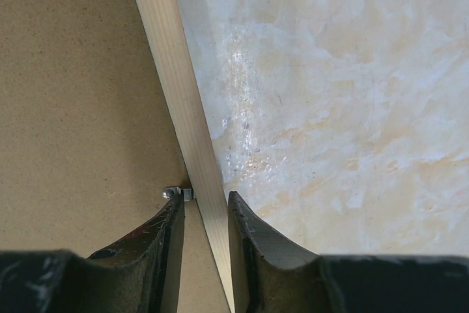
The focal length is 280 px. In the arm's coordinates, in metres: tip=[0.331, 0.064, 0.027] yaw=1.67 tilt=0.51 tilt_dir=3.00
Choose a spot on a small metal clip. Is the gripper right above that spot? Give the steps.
Small metal clip: pixel (169, 189)
Where the gripper would land: (204, 191)
Offset right in the image: about -0.019 m
Offset up in the image: about 0.003 m
Image right, in the arm's axes = (cos(yaw), sin(yaw)) = (cos(1.67), sin(1.67)) = (-0.099, 0.995)
Image up, in the arm's axes = (-sin(yaw), cos(yaw)) = (-0.995, -0.099)
Move = offset right * image right + offset up * image up = -0.019 * (-0.099, 0.995) + 0.003 * (-0.995, -0.099) = (-0.001, -0.019) m
Goal = tip + move = (0.331, 0.064) + (-0.001, -0.019) = (0.330, 0.045) m
Length of the move = sqrt((-0.001)^2 + (-0.019)^2) = 0.019 m
Lined up (within 0.02 m)? 0.019 < 0.02, so yes
